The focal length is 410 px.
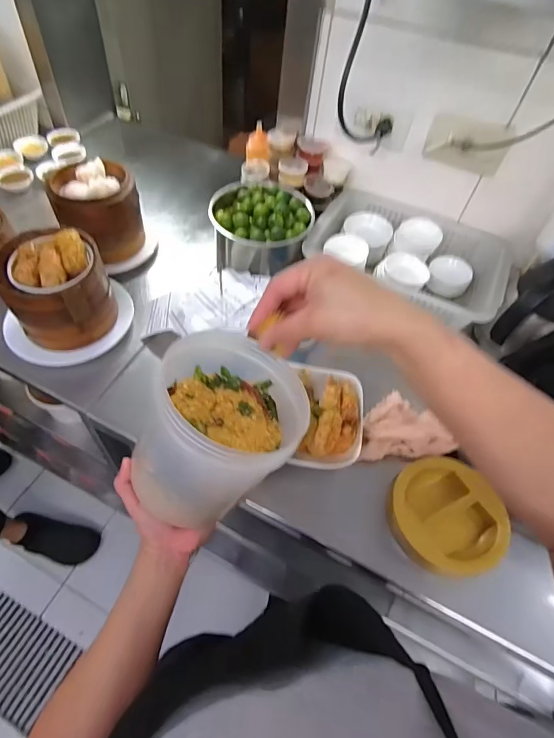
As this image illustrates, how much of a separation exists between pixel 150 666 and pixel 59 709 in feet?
0.245

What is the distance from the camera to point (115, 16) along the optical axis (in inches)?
48.06

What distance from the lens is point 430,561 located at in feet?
1.658

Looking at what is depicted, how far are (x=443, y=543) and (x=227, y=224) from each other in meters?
0.551

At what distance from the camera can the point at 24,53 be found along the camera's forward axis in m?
0.900

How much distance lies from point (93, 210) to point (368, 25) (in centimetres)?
50.8

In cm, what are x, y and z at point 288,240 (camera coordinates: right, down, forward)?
(1.7, -21.3, 67.9)

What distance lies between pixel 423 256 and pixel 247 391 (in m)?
0.498

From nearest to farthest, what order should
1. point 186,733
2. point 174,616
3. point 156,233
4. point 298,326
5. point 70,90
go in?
point 186,733, point 298,326, point 156,233, point 70,90, point 174,616

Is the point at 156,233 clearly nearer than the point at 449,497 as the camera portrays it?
No

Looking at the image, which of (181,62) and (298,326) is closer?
(298,326)

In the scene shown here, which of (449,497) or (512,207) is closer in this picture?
(449,497)

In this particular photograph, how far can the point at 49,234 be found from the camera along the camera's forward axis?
568mm

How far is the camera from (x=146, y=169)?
985 mm

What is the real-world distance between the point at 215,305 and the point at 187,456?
34.9cm

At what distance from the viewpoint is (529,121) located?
0.603m

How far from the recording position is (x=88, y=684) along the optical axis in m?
0.338

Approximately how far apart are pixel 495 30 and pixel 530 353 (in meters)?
0.440

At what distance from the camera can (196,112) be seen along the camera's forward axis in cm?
169.3

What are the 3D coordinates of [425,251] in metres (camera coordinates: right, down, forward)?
(0.263, -0.212, 0.752)

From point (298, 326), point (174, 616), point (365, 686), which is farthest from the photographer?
point (174, 616)

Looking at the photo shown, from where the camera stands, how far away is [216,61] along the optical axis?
65.93 inches

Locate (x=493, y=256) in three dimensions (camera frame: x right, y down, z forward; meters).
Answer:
(0.359, -0.190, 0.711)
